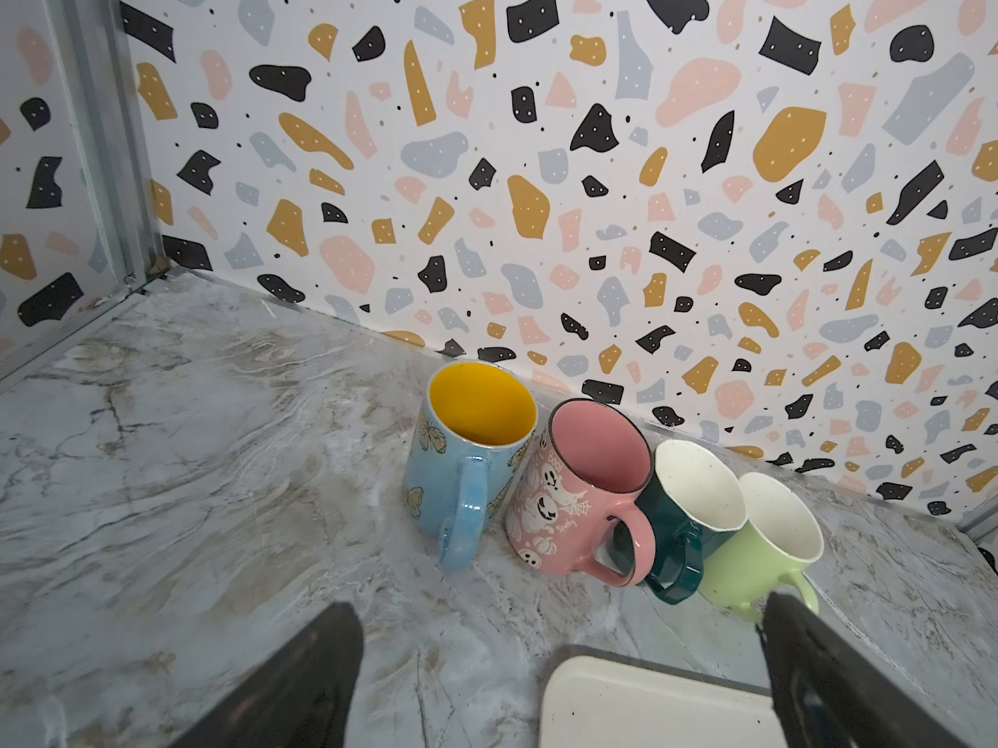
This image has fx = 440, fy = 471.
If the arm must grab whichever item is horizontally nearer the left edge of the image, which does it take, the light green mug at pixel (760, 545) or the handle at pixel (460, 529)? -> The handle.
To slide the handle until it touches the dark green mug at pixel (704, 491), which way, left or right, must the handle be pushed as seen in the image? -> Right.
